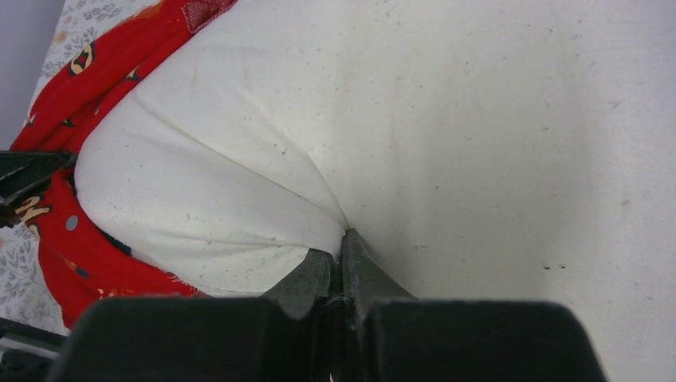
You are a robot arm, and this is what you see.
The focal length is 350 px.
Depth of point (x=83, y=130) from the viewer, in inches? 13.5 inches
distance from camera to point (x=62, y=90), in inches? 12.5 inches
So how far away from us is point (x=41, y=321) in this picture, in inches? 20.1 inches
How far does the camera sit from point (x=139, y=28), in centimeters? 28.8 centimeters
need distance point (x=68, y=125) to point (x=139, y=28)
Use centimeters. 13.5 centimeters
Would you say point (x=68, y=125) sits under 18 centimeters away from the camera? no
